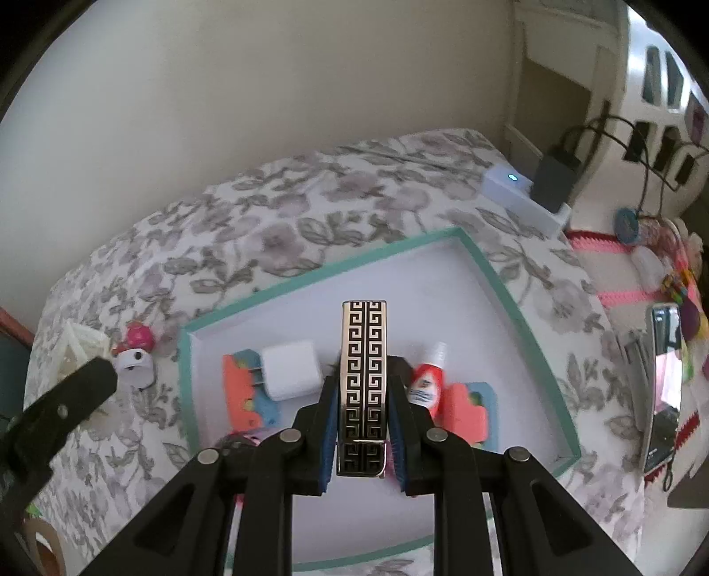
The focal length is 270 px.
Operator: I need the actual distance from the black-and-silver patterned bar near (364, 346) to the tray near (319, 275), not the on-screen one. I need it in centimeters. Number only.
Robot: 13.6
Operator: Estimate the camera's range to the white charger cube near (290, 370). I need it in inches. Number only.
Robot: 7.6
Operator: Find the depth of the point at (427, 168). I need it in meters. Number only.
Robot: 0.329
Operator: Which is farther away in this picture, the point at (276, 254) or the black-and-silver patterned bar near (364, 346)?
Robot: point at (276, 254)
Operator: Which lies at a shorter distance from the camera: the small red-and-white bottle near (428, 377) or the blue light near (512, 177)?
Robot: small red-and-white bottle
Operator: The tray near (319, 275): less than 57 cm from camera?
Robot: Yes.
